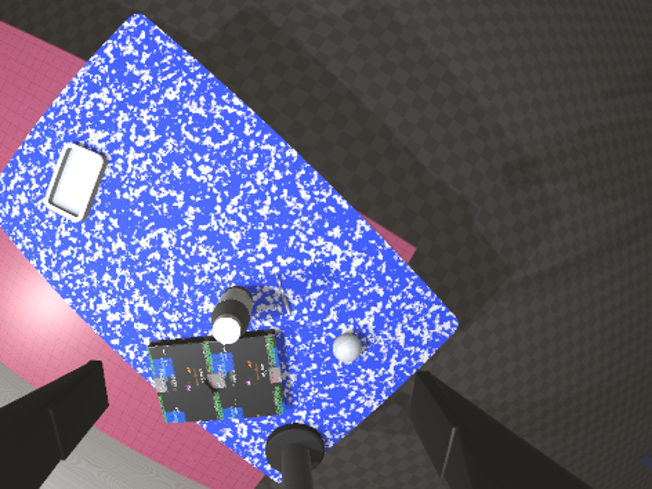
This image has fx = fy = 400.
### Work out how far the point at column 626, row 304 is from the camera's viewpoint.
Approx. 57.3 inches

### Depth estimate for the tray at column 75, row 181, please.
Approx. 18.5 inches

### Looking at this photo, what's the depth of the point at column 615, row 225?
Approx. 55.1 inches

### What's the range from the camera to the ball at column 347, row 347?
Approx. 20.1 inches

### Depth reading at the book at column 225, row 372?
Approx. 19.8 inches

